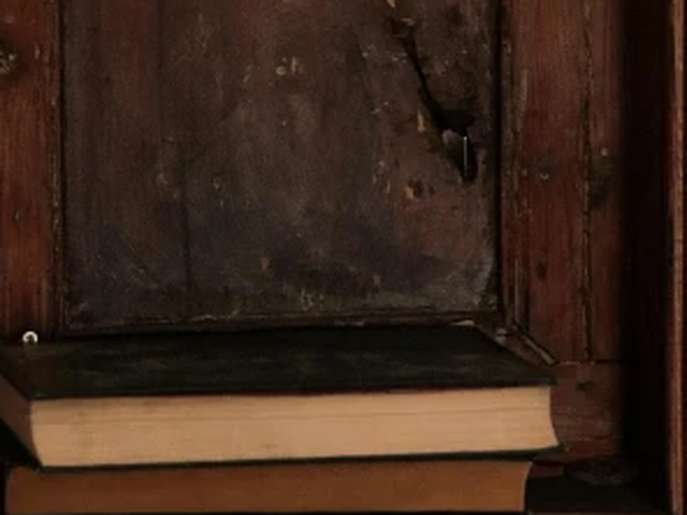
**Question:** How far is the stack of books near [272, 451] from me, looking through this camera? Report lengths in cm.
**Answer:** approx. 122.0 centimeters

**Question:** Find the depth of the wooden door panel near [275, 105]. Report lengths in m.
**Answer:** approx. 1.338 meters

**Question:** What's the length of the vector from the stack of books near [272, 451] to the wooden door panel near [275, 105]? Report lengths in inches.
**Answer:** approx. 7.7 inches

